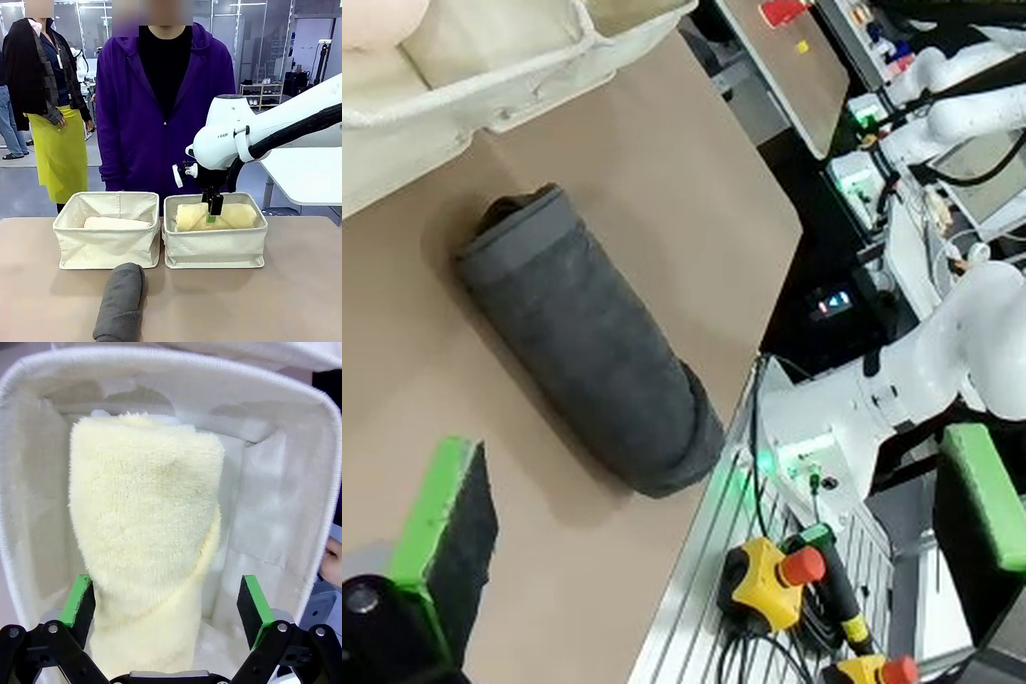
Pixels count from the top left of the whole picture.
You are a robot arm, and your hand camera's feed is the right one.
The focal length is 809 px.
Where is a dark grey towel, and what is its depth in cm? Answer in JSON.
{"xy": [592, 364], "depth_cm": 47.6}
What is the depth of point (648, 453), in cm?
48.4
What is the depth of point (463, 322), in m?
0.477
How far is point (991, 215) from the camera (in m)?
3.333
